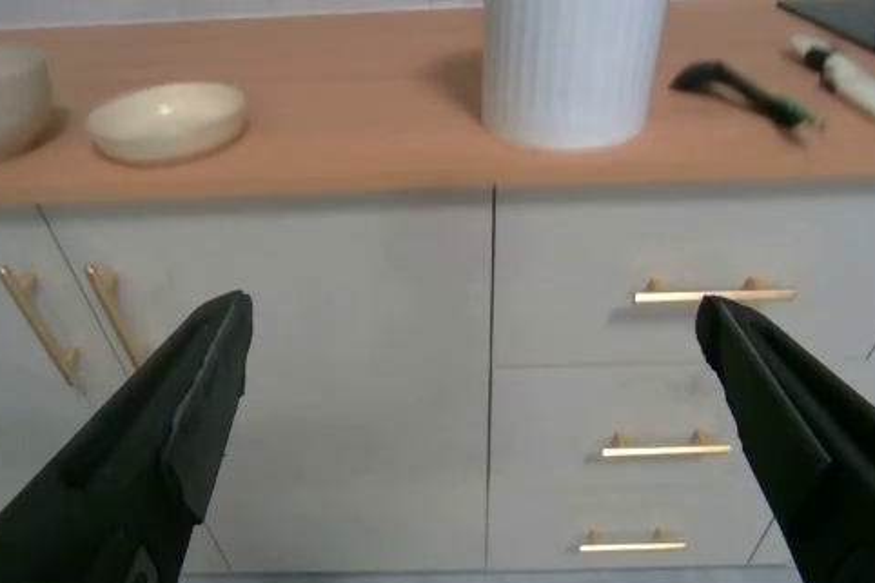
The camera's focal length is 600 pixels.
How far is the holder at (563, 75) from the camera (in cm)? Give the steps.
Real span ≈ 12.9 cm
Endpoints: (483, 75), (652, 75)
Span in the image = 652 − 483 = 169 px
Depth = focal length × real span ÷ span in the image = 600 × 12.9 ÷ 169 = 45.8 cm
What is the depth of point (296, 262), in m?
0.52
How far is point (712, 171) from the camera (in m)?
0.45
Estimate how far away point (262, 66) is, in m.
0.67
